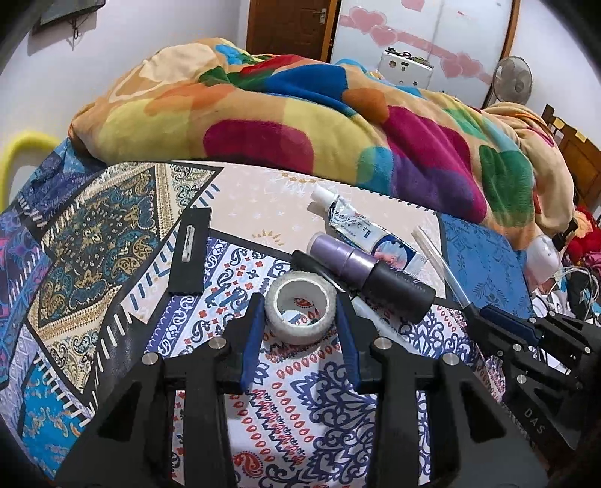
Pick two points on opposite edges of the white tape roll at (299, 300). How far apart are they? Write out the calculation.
Actual size ~ 3.9 cm
Edge pixels: (299, 345), (301, 271)
Apparent size = sqrt((301 - 299)**2 + (345 - 271)**2) = 74 px
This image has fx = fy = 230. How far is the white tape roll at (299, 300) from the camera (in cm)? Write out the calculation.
Depth = focal length * actual size / apparent size = 230 * 3.9 / 74 = 12.1 cm
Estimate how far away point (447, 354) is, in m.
0.06
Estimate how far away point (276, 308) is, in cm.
11.1
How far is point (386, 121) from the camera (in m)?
0.25
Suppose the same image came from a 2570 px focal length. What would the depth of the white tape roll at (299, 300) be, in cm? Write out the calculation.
Depth = focal length * actual size / apparent size = 2570 * 3.9 / 74 = 135.4 cm
